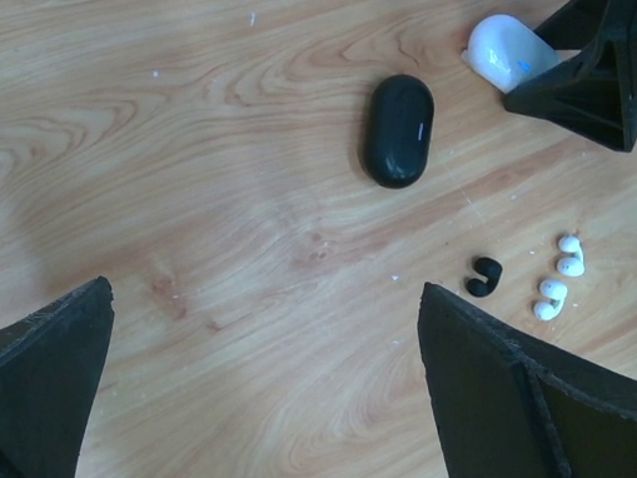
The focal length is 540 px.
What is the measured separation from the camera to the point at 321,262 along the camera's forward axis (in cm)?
32.1

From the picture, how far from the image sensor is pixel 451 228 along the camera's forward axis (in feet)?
1.17

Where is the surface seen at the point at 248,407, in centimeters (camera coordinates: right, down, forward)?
(-4.1, 9.5, 30.6)

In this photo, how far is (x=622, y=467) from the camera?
6.8 cm

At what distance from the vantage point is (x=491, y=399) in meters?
0.10

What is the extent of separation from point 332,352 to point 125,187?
0.500ft

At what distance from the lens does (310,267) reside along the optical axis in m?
0.32

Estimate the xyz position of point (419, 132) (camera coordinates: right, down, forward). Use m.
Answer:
(0.057, -0.062, 0.318)

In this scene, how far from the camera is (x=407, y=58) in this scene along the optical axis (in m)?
0.34

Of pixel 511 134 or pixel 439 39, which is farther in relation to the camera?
pixel 511 134

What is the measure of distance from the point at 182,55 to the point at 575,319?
32.0 cm

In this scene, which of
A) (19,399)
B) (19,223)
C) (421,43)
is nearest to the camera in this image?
(19,399)

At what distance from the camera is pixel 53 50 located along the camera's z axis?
260 millimetres

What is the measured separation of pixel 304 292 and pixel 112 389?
0.12 meters

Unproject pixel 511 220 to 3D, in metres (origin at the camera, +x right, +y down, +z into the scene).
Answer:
(0.128, -0.012, 0.375)

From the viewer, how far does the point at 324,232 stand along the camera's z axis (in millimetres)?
321

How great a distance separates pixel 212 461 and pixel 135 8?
250 mm

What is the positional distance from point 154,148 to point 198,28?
71 millimetres

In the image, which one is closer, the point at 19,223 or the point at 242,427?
the point at 19,223

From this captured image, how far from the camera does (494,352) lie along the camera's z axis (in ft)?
0.34

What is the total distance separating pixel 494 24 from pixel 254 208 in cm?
18.8

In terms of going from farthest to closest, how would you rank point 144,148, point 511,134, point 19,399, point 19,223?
point 511,134 > point 144,148 > point 19,223 > point 19,399
